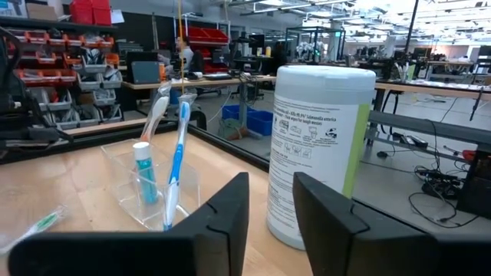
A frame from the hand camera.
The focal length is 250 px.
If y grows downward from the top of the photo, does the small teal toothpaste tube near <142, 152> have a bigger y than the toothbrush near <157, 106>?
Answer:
yes
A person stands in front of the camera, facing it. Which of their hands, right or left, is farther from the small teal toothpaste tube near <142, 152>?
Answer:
left
